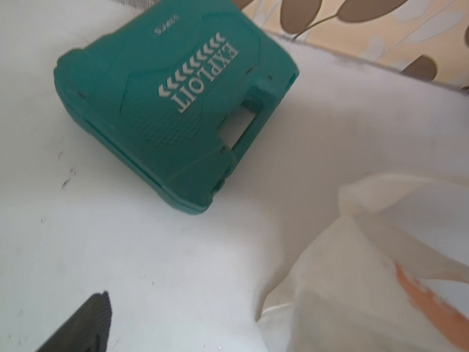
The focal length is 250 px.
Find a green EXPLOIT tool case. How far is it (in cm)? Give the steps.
Location: (152, 88)
Endpoints: (117, 30), (249, 145)
Size in the image = √((249 - 117)² + (145 - 30)²) = 175 px
Actual size ≈ 18.3 cm
Depth = focal length × actual size / size in the image = 250 × 18.3 / 175 = 26.1 cm
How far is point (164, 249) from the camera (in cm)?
25.2
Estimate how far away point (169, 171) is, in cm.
22.5
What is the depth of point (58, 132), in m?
0.258
